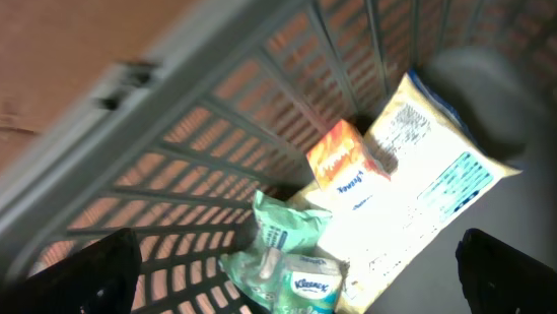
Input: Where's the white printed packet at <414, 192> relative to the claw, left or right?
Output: Right.
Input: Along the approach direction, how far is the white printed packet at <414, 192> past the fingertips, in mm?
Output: About 165 mm.
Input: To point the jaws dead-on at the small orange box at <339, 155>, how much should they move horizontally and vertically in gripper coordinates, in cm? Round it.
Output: Right by 4 cm and down by 8 cm.
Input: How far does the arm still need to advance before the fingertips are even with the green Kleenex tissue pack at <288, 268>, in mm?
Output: About 144 mm.
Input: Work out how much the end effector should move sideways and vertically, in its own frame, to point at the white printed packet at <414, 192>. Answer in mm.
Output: Right by 104 mm and down by 103 mm.
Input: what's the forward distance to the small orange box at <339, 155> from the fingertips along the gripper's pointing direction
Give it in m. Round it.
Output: About 0.18 m.
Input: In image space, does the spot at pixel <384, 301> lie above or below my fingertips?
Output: Below.
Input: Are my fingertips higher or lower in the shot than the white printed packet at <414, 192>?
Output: Lower.
